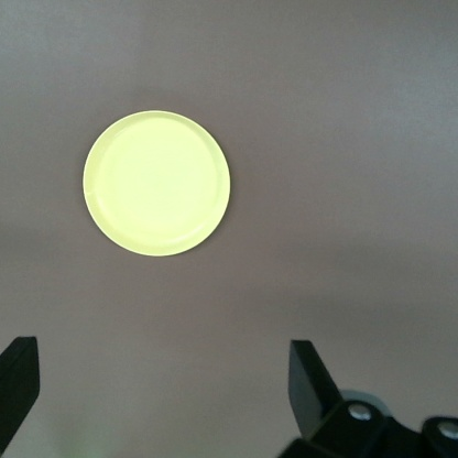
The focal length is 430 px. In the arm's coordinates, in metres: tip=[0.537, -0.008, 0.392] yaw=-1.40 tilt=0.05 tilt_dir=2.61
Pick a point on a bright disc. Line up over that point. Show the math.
Bright disc: pixel (157, 183)
Spot straight below the gripper: (195, 194)
Offset right in the picture ≈ -0.048 m
Offset up in the picture ≈ 0.015 m
Picture right, in the arm's axes = (cos(yaw), sin(yaw)) = (cos(-1.40), sin(-1.40)) = (0.170, -0.985)
Picture up, in the arm's axes = (-sin(yaw), cos(yaw)) = (0.985, 0.170)
Move = offset right * picture right + offset up * picture up = -0.048 * (0.170, -0.985) + 0.015 * (0.985, 0.170) = (0.007, 0.050) m
New position = tip + move = (0.537, -0.008) + (0.007, 0.050) = (0.544, 0.042) m
Distance to move = sqrt(0.007^2 + 0.050^2) = 0.050 m
Lined up before moving (within 0.02 m)? 0.050 >= 0.02, so no
